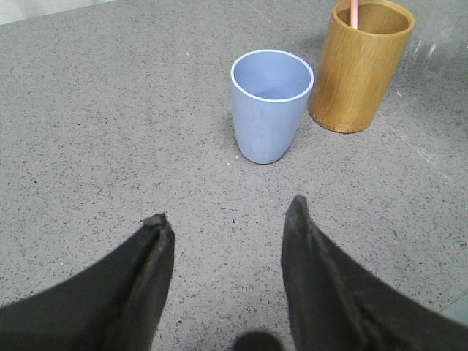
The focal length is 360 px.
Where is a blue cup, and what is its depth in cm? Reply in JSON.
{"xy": [272, 80], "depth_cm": 37.7}
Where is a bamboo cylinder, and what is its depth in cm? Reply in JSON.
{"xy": [361, 56], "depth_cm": 35.8}
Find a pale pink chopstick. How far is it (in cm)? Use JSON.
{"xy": [355, 18], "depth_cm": 37.2}
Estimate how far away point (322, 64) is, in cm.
40.3
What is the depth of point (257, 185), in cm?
38.4
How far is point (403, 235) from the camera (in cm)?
35.1
